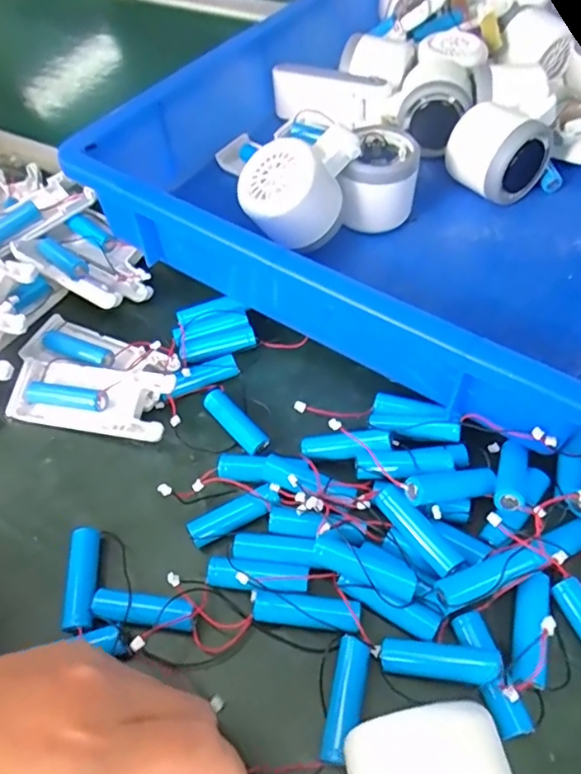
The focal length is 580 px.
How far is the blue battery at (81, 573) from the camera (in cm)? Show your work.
Endpoints: (86, 527), (76, 632)
True size ≈ 5.3 cm
Size in the image = √((86 − 76)² + (632 − 527)²) = 105 px
Distance = focal length × true size ÷ size in the image = 580 × 5.3 ÷ 105 = 29.3 cm
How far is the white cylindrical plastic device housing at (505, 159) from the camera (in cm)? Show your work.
Endpoints: (451, 133), (543, 173)
True size ≈ 7.4 cm
Size in the image = √((543 − 451)² + (173 − 133)²) = 100 px
Distance = focal length × true size ÷ size in the image = 580 × 7.4 ÷ 100 = 42.9 cm
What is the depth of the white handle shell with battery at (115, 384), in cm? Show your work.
Endpoints: (7, 403), (163, 427)
True size ≈ 9.6 cm
Size in the image = √((163 − 7)² + (427 − 403)²) = 158 px
Distance = focal length × true size ÷ size in the image = 580 × 9.6 ÷ 158 = 35.2 cm
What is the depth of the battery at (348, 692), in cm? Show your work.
Endpoints: (357, 638), (333, 764)
True size ≈ 5.6 cm
Size in the image = √((357 − 333)² + (764 − 638)²) = 128 px
Distance = focal length × true size ÷ size in the image = 580 × 5.6 ÷ 128 = 25.4 cm
